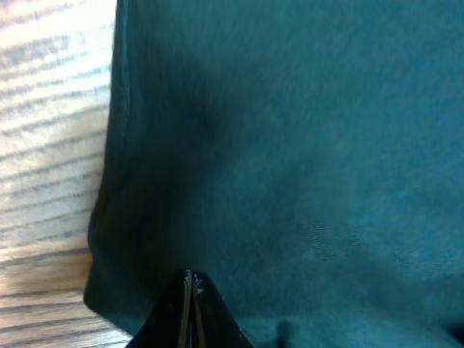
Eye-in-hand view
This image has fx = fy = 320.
Horizontal and vertical move so the jaws point at the black garment at pixel 303,179?
(a) 1.7 inches to the right; 0.7 inches up
(b) 1.7 inches to the left; 0.7 inches up
Answer: a
